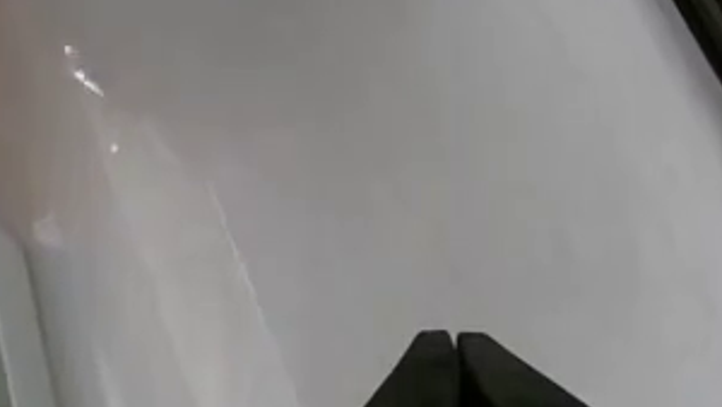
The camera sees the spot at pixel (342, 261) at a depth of 14.0 inches.
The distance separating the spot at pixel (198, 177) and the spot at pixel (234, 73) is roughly 2.2 inches.
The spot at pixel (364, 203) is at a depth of 14.4 inches.
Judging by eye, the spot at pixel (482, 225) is 14.3 inches from the camera.
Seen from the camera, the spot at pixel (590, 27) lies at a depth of 15.6 inches.
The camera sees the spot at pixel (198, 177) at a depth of 14.4 inches.
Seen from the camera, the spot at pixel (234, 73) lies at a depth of 15.1 inches.
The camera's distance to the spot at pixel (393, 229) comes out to 14.3 inches.
